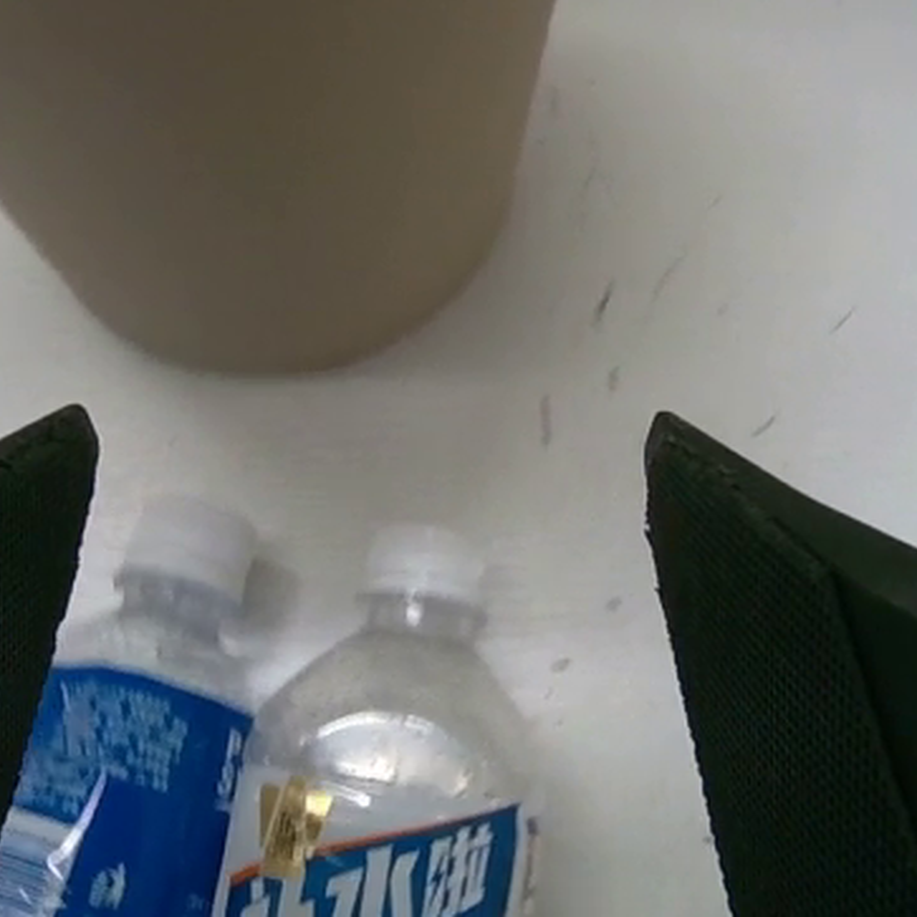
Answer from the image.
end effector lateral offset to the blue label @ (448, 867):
Right 1.4 cm.
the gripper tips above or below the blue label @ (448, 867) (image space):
Above.
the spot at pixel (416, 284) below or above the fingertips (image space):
Above.
